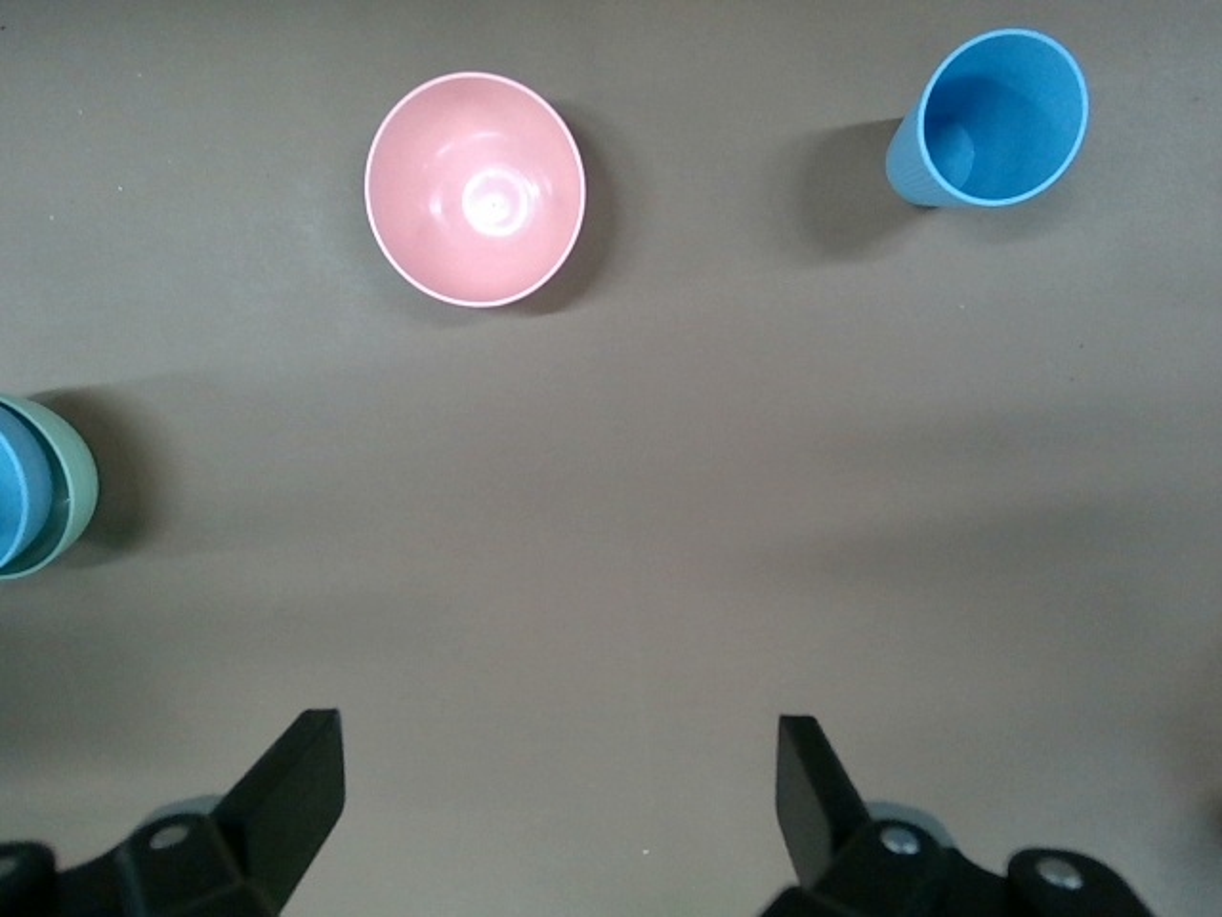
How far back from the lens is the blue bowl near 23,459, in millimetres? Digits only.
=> 483
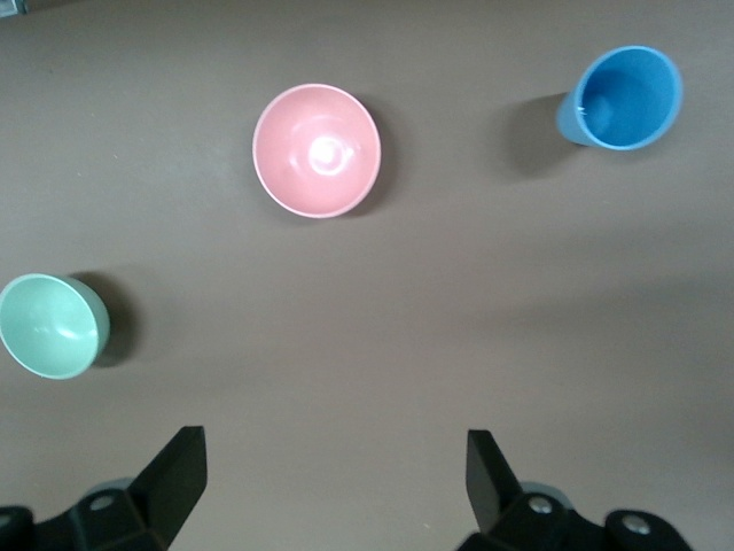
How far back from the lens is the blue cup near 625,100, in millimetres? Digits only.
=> 435
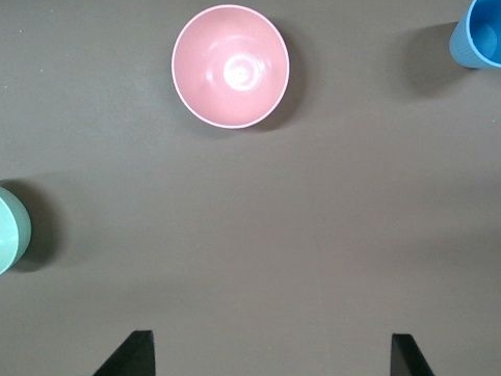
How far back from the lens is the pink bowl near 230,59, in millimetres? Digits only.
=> 491
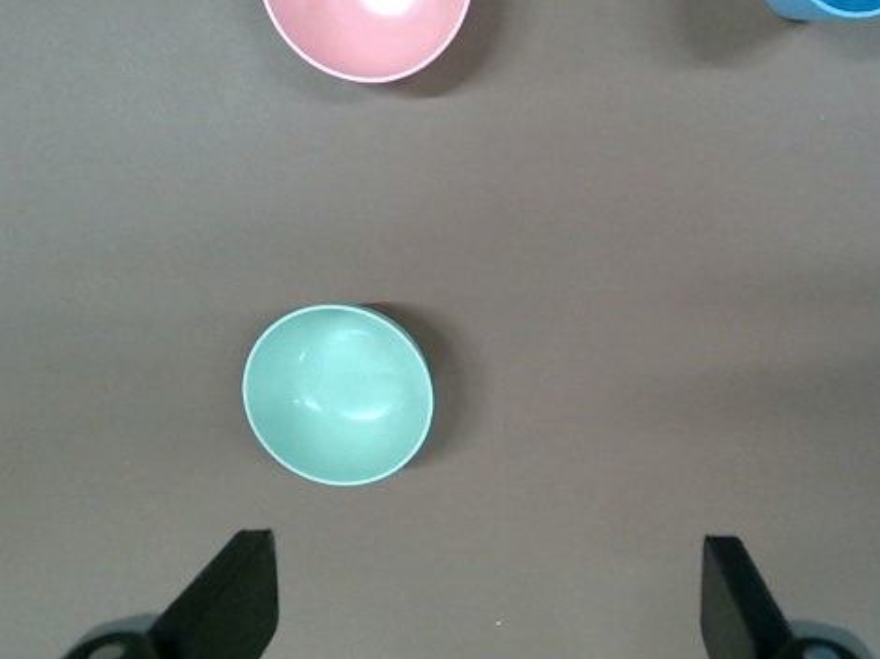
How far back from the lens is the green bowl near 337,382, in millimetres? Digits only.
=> 554
